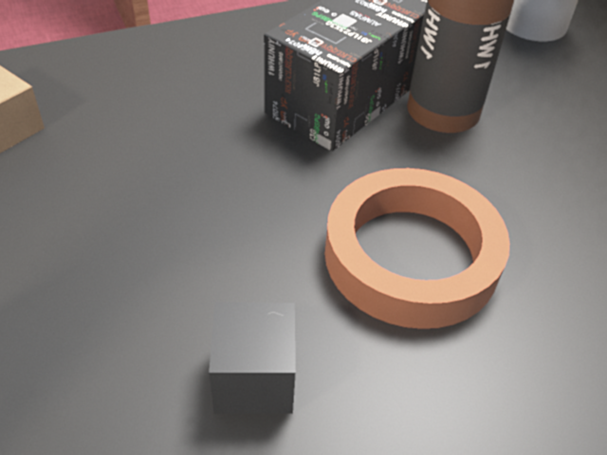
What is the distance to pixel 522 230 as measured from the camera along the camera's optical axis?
1.433 ft

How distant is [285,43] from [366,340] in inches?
8.08

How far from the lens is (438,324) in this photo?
381mm

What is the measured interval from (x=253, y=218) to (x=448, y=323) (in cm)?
13.8

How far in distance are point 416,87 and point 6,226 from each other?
0.963ft

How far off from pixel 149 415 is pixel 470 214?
21.9 cm

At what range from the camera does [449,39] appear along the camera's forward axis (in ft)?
1.47

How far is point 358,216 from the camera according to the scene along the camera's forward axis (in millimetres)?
420

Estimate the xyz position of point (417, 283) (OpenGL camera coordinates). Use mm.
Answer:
(63, -31, -373)

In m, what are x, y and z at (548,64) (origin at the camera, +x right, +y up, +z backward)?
(0.205, 0.136, -0.568)

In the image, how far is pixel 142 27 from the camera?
0.58m

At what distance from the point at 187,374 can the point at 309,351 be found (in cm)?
6.6

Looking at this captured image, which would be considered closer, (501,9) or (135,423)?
(135,423)

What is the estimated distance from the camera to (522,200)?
1.496 feet

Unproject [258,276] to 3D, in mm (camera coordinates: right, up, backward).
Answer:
(-27, -29, -403)

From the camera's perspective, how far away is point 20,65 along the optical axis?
0.54 meters

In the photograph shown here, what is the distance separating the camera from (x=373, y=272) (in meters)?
0.38

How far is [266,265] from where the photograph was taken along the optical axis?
1.340 feet

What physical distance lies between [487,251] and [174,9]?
5.360 feet
